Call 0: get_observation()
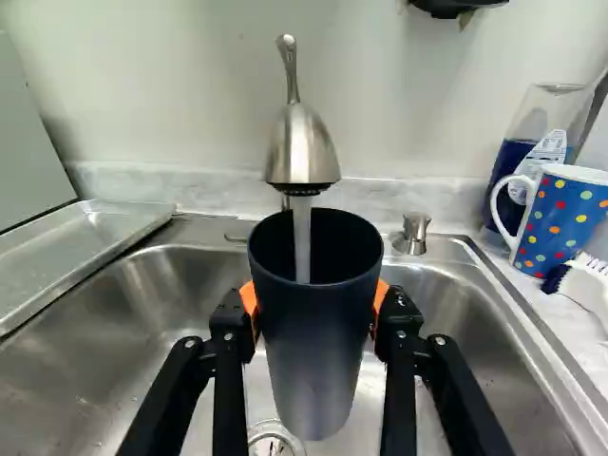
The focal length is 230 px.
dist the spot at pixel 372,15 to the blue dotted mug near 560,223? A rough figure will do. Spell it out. Thirty-eight centimetres.
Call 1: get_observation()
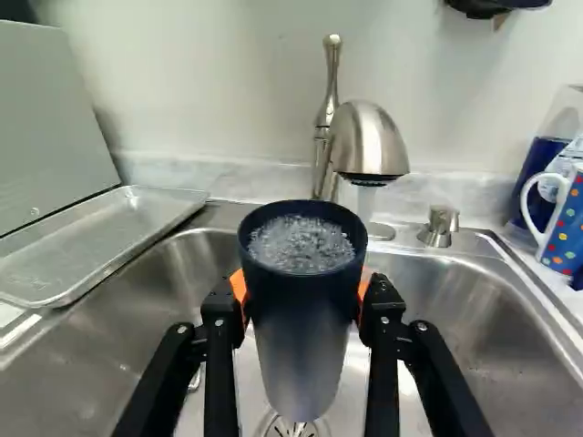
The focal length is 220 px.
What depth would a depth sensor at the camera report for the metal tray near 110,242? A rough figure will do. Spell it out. Thirty-six centimetres.
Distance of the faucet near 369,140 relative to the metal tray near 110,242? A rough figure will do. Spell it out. Forty-three centimetres.
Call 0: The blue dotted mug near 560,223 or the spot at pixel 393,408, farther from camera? The blue dotted mug near 560,223.
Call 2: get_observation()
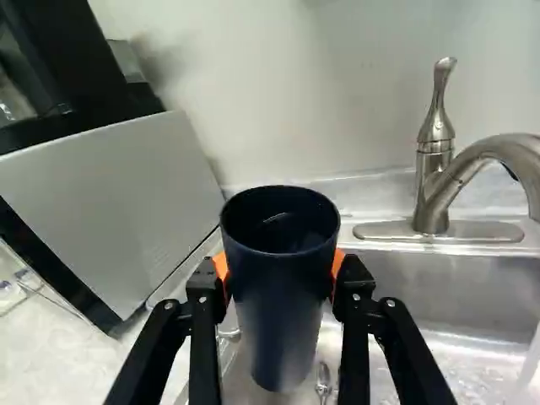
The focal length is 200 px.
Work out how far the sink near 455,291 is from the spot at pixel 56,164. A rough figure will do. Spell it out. Sixty-six centimetres.
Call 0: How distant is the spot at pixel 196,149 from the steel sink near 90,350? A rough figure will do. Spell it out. Thirty-seven centimetres.
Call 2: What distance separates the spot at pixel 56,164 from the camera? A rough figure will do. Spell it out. Twenty-seven centimetres.
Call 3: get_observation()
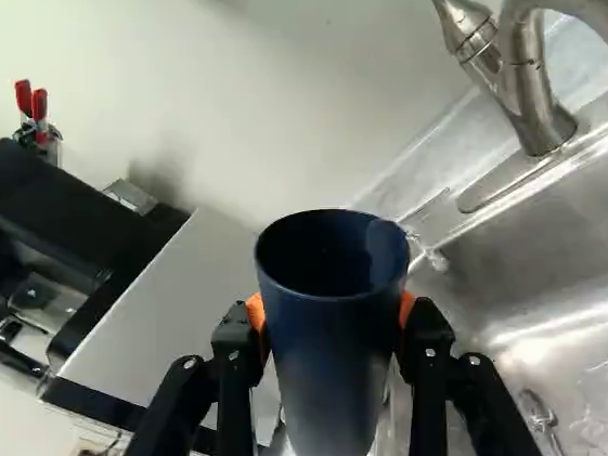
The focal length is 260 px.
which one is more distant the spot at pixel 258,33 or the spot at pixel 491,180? The spot at pixel 258,33.
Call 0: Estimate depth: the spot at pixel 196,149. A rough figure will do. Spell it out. Forty-six centimetres.
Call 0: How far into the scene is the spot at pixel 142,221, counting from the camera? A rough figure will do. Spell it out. Forty-five centimetres.
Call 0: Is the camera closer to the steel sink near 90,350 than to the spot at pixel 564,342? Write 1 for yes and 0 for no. 0
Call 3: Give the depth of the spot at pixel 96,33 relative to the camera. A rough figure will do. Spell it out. Forty-seven centimetres.
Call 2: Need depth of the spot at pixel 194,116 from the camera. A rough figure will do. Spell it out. Fifty-five centimetres.
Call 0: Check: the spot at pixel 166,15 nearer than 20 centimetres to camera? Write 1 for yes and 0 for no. 0
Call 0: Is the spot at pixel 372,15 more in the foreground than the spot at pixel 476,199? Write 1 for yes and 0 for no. 1
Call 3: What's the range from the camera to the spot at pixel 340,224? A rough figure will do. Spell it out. Sixteen centimetres.
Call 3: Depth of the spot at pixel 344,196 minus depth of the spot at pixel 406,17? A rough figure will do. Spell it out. Twenty centimetres.
